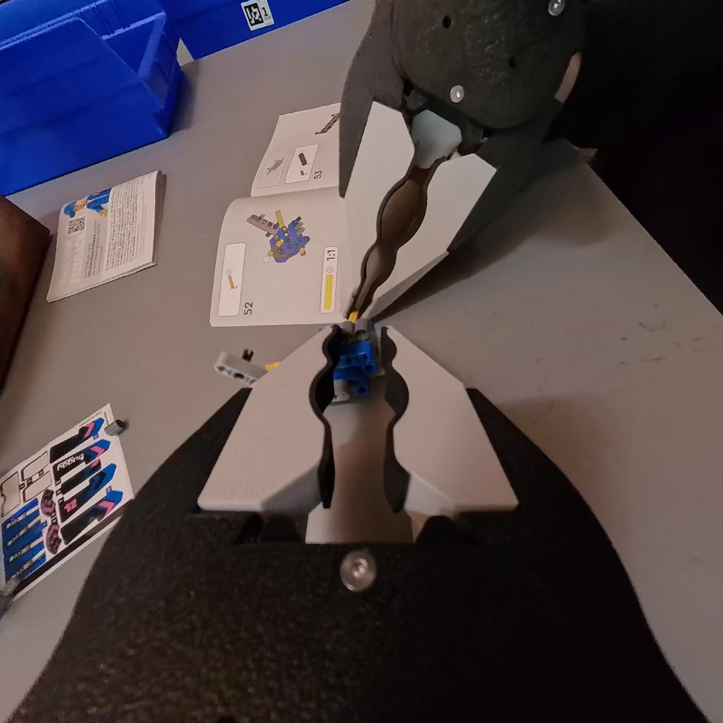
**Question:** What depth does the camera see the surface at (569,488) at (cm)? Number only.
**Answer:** 6.7

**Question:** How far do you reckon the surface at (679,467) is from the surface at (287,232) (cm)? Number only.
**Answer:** 24.9

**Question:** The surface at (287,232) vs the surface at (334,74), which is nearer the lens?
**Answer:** surface at (287,232)

